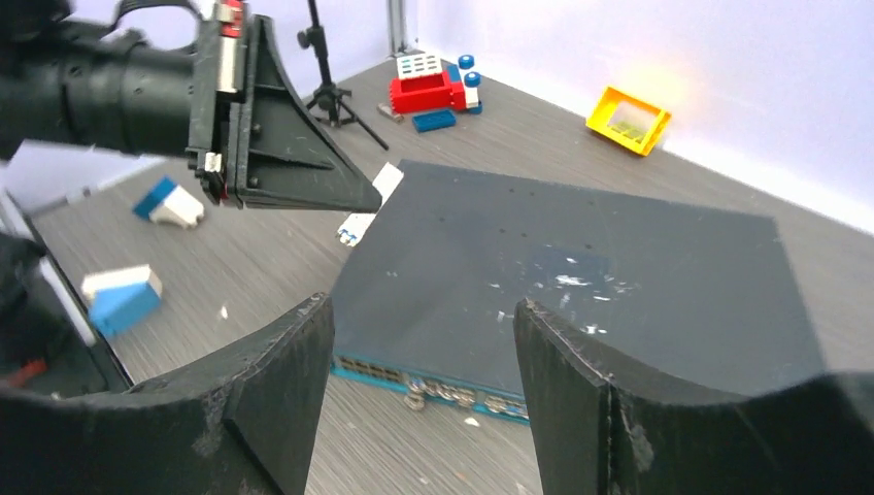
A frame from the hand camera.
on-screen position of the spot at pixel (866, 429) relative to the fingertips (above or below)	Below.
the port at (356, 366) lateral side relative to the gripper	Left.
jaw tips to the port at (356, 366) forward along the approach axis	4 in.
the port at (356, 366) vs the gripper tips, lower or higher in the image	Lower.
